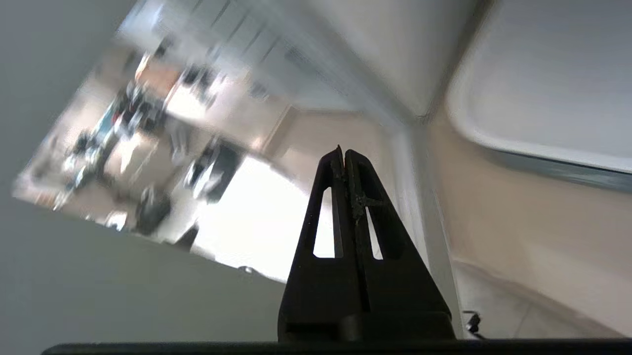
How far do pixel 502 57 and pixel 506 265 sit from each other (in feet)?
0.950

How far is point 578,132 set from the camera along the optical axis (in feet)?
1.171

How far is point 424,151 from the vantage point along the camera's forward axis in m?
0.510

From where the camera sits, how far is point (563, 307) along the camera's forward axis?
31.2cm

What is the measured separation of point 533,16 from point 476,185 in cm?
26.7

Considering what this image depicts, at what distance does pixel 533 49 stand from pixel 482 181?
8.10 inches

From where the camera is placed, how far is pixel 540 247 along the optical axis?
0.347 m

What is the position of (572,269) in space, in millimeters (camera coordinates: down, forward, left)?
(93, 318, -255)

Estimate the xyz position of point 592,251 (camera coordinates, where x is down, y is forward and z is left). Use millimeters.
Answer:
(74, 314, -270)

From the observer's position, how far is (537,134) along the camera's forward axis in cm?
38.3

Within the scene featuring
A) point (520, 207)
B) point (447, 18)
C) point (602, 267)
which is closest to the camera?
point (602, 267)

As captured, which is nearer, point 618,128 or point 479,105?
point 618,128

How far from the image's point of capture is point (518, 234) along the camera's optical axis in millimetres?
368

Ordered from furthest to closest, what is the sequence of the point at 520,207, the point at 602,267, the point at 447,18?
1. the point at 447,18
2. the point at 520,207
3. the point at 602,267

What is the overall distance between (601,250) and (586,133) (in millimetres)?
128

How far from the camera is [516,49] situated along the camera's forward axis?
458 mm

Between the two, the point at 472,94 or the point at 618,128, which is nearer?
the point at 618,128

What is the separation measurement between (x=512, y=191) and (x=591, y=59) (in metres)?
0.188

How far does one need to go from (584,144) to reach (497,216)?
0.388 ft

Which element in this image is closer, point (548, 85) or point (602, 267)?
point (602, 267)

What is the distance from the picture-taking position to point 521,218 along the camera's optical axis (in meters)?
0.375

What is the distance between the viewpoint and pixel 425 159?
1.672 ft

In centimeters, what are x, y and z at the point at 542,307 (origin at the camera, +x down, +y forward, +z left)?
(13.5, 32.7, -23.1)
